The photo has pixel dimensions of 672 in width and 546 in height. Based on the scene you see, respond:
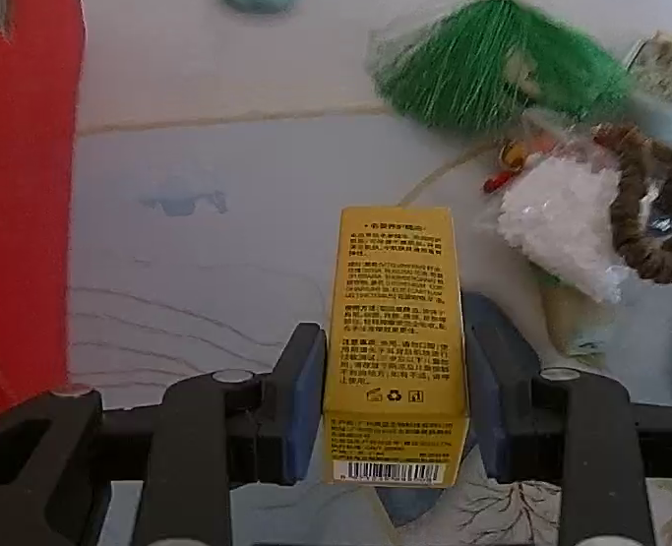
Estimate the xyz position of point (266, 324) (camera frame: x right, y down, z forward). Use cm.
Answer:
(-2.5, 1.8, 26.2)

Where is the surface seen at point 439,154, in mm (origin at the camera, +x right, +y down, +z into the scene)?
(45, -51, 315)

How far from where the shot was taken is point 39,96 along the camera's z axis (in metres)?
0.227

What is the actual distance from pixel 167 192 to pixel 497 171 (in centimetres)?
13.9

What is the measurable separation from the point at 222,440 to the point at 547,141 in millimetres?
227

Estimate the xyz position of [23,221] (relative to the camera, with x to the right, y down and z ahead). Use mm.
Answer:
(-90, -12, 198)

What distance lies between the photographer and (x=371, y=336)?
145 millimetres

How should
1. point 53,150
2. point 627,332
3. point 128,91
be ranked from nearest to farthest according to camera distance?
point 53,150 < point 627,332 < point 128,91

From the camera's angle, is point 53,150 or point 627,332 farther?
point 627,332

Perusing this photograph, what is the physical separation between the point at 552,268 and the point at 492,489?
83mm

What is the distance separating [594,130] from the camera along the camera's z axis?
0.915 ft

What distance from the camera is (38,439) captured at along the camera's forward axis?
9.0cm

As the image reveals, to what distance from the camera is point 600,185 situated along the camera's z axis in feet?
0.857

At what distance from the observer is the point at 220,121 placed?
0.311 metres

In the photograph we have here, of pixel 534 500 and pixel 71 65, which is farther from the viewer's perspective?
pixel 71 65

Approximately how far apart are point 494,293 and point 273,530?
123mm

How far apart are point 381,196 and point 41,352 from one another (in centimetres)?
15.2

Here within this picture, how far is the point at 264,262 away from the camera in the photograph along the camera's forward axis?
0.276 metres

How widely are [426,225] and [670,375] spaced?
155 millimetres

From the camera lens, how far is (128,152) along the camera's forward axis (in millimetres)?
296

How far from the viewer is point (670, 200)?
0.916ft

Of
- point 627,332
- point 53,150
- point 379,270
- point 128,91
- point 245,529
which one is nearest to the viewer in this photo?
point 379,270

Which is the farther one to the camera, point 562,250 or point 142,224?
point 142,224
